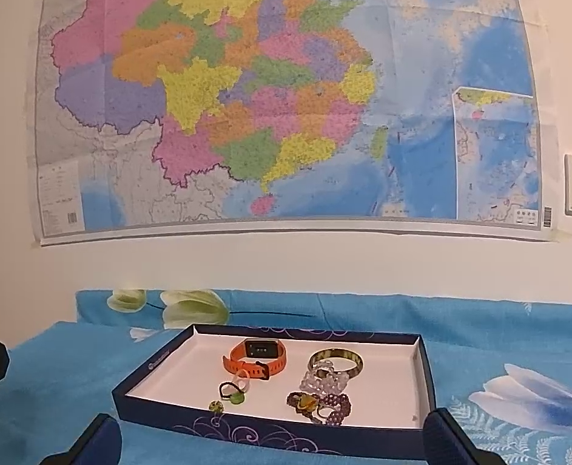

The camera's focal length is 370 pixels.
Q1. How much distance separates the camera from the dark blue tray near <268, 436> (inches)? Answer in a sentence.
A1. The dark blue tray near <268, 436> sits about 10.4 inches away.

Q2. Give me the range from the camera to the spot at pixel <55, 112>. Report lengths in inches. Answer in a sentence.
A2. I'd say 24.5 inches.

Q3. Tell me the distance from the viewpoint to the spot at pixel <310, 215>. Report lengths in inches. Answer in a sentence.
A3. It's roughly 20.9 inches from the lens.

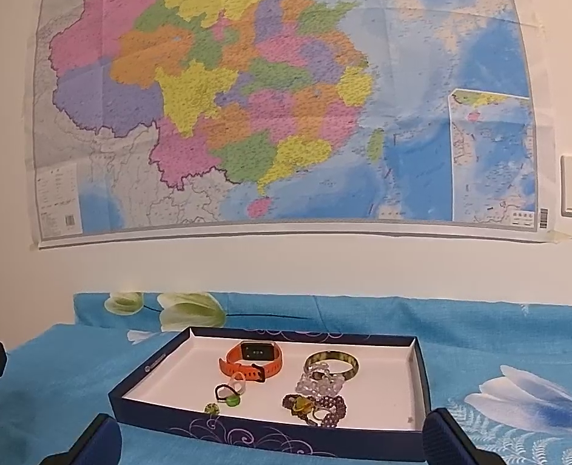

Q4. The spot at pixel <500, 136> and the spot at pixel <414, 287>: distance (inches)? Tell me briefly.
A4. About 10.0 inches.

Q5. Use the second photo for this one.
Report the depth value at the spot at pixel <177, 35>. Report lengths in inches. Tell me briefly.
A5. 21.3 inches, roughly.

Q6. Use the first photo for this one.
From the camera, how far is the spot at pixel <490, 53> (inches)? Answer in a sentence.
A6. That's 17.1 inches.

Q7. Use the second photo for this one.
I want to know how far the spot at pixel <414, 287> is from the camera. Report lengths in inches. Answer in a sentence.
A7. I'd say 20.0 inches.

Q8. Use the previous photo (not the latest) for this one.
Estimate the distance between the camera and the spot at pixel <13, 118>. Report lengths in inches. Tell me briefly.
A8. 25.8 inches or so.

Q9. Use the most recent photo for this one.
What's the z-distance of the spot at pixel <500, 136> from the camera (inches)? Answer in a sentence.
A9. The camera is 17.8 inches from the spot at pixel <500, 136>.

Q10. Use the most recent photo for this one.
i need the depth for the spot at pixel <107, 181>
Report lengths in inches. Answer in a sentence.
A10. It's roughly 23.9 inches from the lens.

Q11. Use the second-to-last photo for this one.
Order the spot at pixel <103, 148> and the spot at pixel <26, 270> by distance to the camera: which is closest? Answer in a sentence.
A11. I'd say the spot at pixel <103, 148>.

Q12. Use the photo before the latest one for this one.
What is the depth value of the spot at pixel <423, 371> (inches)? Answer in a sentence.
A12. It's 13.6 inches away.

